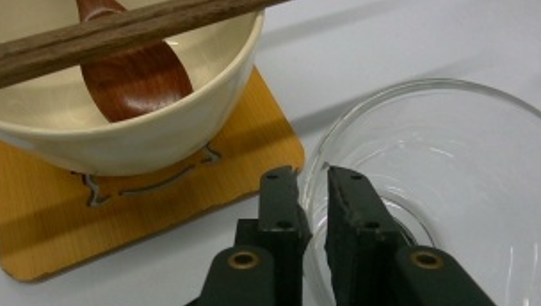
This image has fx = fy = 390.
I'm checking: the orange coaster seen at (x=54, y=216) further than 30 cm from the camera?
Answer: No.
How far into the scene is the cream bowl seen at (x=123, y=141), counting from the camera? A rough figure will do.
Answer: Approximately 0.12 m.
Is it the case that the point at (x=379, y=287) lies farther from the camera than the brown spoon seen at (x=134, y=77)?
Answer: No.
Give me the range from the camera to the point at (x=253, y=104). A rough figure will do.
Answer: Approximately 0.20 m.
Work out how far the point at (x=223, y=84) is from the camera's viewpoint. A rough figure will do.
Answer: Approximately 0.13 m.
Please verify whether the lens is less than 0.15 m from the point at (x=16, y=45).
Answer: Yes.
